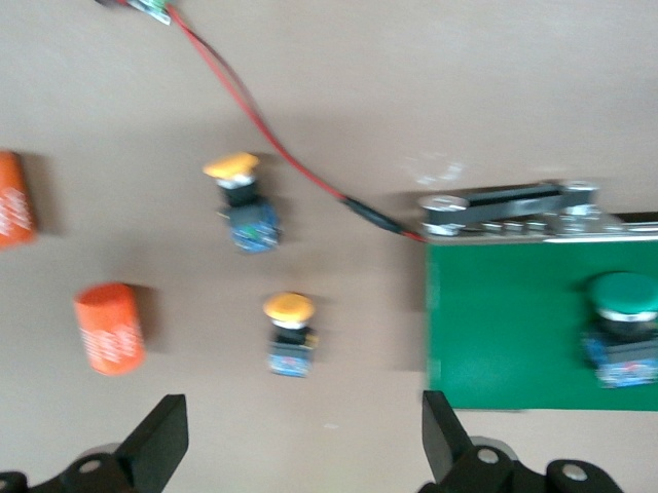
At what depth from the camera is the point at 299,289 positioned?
0.382 metres

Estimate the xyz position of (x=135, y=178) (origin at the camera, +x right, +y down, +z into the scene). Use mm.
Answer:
(-175, -65, 351)

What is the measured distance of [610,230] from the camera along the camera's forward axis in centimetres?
26.7

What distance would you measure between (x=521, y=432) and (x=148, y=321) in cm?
41.7

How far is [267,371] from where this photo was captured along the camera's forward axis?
0.428 metres

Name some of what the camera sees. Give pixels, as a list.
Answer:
- red wire (269, 136)

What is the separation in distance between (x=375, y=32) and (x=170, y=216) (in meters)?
0.233

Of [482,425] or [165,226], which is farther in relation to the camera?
[482,425]

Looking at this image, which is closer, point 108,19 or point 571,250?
point 571,250

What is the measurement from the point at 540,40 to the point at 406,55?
0.092 metres

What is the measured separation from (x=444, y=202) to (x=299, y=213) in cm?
13.0

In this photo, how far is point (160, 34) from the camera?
30.0cm

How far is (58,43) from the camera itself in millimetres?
310

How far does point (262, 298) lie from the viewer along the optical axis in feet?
1.281

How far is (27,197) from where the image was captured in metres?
0.371

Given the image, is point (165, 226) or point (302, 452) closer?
point (165, 226)

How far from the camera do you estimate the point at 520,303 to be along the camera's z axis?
287 millimetres

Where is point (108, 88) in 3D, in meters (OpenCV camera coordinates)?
(-0.182, -0.132, 0.321)
